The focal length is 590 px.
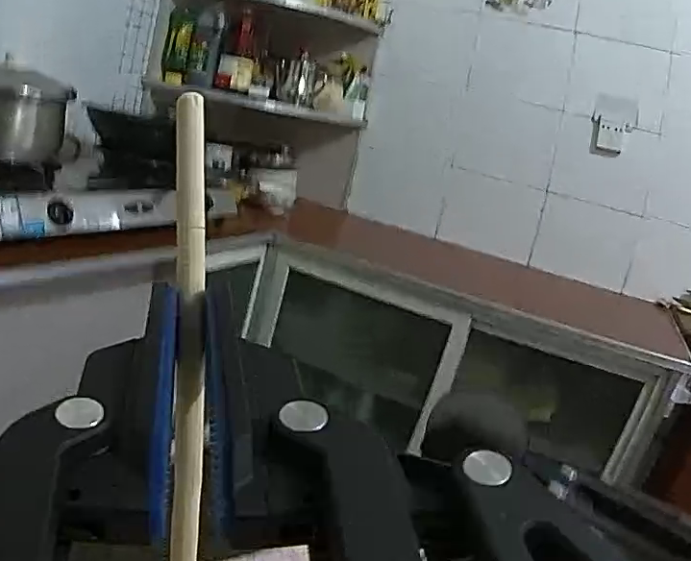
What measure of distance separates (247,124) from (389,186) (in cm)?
55.3

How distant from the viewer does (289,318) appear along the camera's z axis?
1.569 m

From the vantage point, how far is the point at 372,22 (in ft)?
5.955

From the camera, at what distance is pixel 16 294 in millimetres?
901

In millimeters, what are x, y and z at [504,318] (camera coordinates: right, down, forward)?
(360, 95, 1314)

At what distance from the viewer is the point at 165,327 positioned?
0.339ft

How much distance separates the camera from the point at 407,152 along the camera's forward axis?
1.936m

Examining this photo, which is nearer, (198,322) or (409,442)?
(198,322)

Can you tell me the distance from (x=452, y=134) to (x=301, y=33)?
61.2cm

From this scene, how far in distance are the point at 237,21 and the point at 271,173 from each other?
512 millimetres

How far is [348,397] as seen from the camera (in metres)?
1.556

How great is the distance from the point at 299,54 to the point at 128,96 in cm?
56.0

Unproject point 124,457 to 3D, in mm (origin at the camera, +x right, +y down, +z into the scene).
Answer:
(-28, 25, 74)

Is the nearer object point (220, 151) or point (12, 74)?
point (12, 74)

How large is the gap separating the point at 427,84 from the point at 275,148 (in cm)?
55.7

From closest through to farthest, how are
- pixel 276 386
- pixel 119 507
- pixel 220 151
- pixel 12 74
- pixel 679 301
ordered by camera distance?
pixel 119 507
pixel 276 386
pixel 12 74
pixel 679 301
pixel 220 151

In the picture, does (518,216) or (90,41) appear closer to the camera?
(90,41)

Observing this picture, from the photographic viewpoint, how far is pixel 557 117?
172.7cm

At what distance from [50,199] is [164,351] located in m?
0.957

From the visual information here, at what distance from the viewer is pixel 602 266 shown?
174.8 centimetres

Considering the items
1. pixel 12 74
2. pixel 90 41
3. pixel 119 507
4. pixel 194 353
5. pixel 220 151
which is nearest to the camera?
pixel 119 507

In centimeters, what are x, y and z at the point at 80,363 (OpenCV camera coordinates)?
(-52.3, 18.5, 111.7)

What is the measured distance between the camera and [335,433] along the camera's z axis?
82 millimetres
